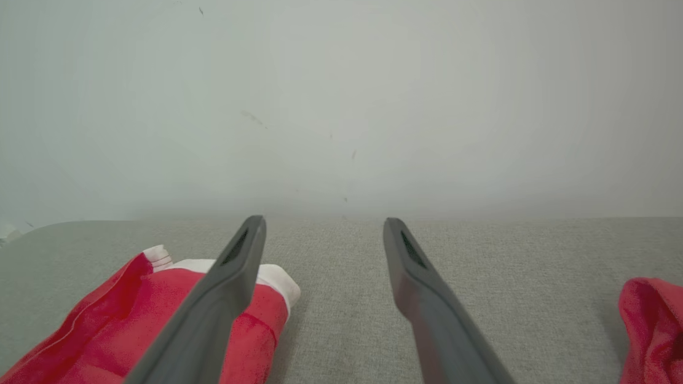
Relative to the camera, the point at <513, 109> sits at a depth of 41.0 cm.
The distance from the point at <613, 341> to the point at <422, 78> is 34.6 cm.
Along the camera's viewing axis, the point at <613, 341> is 18.4 cm out.
The distance between the lens and the point at <400, 348> is 20.6 cm.
